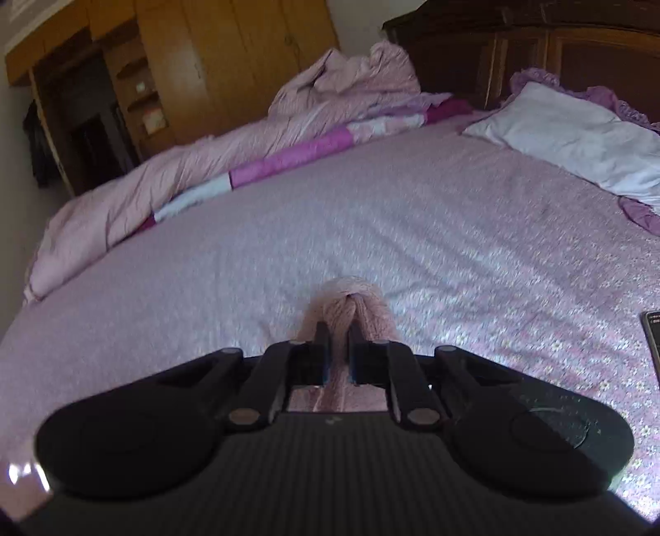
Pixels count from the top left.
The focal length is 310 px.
Find the dark headboard. Give the pixel, then the depth in m.
column 536, row 54, 0.696m
Locate a wooden wardrobe and estimate the distance from the camera (m).
column 231, row 62, 2.016m
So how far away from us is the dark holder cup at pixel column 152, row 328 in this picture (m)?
I can't find the dark holder cup in this picture.
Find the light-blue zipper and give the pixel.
I'd need a view that shows the light-blue zipper, and this one doesn't.
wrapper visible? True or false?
false
How far back from the surface at column 378, row 424 is the surface at column 254, row 313 along the optical axis (m)?
The surface at column 254, row 313 is 0.325m farther back.
